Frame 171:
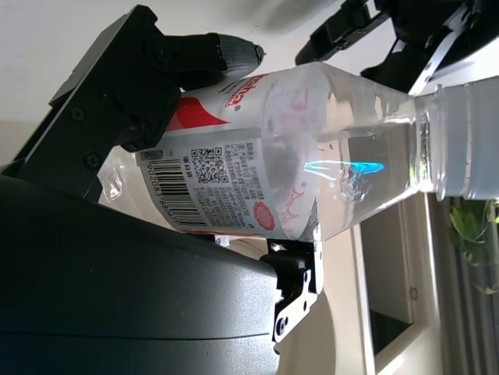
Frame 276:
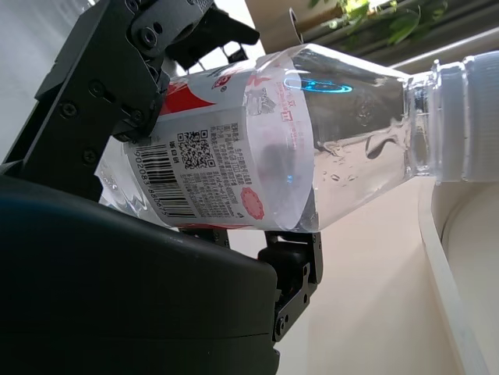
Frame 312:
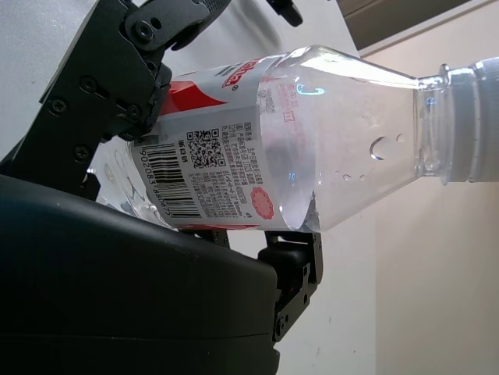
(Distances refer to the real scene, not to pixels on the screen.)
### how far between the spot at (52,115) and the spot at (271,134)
I'd say 51 mm.

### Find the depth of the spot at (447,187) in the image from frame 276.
820 mm, roughly.

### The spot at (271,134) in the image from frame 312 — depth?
About 85 mm from the camera.

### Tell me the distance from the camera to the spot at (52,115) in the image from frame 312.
That's 63 mm.

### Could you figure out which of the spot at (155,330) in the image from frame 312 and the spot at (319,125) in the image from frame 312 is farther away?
The spot at (319,125) in the image from frame 312.

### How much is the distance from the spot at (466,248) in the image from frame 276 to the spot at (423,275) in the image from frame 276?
Approximately 132 mm.

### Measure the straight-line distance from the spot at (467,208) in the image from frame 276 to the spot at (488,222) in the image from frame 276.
Approximately 70 mm.

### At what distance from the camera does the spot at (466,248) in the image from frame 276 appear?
About 780 mm from the camera.

